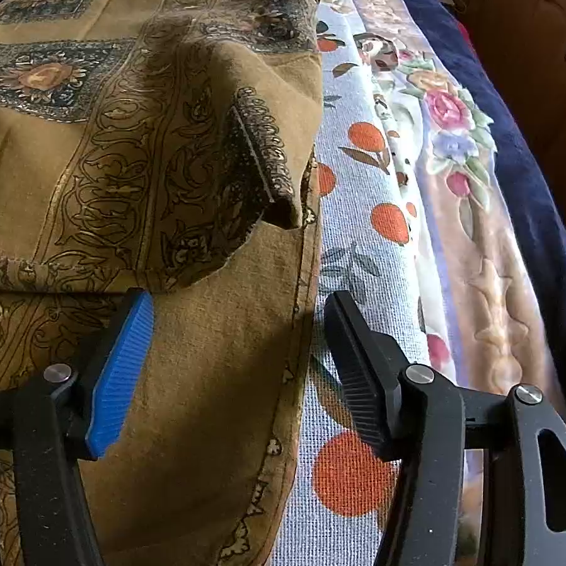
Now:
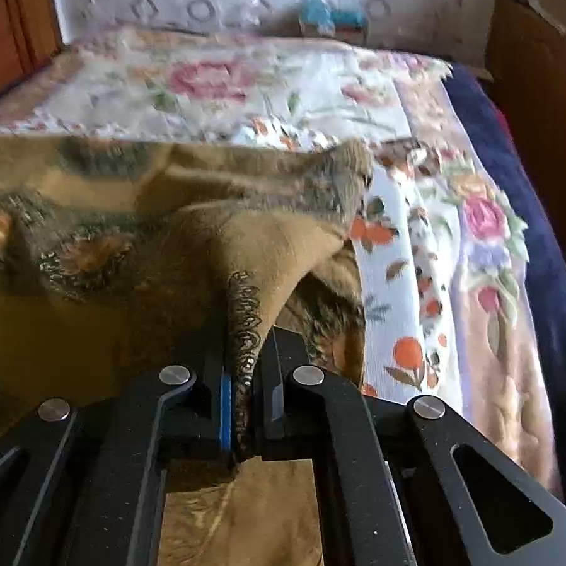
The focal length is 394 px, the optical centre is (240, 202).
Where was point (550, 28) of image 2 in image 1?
out of view
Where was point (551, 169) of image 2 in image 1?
[512, 91]
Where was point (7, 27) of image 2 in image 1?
out of view
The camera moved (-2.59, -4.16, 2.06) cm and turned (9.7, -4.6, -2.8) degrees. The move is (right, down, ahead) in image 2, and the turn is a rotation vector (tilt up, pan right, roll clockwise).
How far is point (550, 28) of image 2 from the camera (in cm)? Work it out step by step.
Same point in image 1: out of view, so can't triangulate
Depth by eye ≈ 105.1 cm
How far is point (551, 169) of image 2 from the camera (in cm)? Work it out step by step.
Same point in image 1: (512, 91)
Lens distortion: too large to triangulate
Depth by eye ≈ 112.9 cm
